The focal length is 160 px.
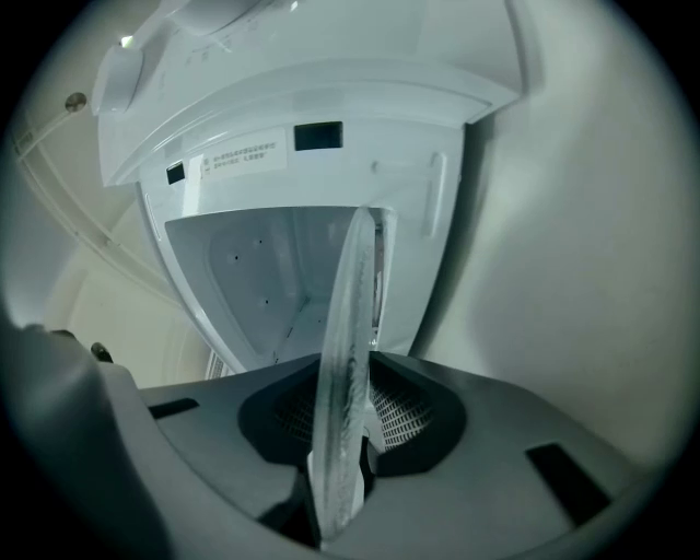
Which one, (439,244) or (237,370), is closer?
(439,244)

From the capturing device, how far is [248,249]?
233 millimetres

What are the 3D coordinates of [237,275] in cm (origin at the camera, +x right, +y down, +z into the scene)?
(-16.2, -0.2, 20.6)

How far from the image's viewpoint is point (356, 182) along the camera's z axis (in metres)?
0.066

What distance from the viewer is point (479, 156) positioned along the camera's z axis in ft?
0.208

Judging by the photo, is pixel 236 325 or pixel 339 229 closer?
pixel 236 325

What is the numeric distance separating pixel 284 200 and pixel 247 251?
0.669 ft

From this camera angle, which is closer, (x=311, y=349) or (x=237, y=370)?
(x=237, y=370)

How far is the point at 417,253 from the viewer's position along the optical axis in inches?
3.19

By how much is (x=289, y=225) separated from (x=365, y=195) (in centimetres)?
30.7

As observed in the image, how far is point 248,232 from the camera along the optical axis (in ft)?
0.747

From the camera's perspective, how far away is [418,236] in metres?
0.077

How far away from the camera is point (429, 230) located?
7.4cm

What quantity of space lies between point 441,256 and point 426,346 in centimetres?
9.3

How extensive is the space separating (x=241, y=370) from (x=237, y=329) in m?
0.071

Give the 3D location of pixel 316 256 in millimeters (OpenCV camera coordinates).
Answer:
(-85, -49, 387)

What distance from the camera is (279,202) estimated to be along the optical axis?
74mm
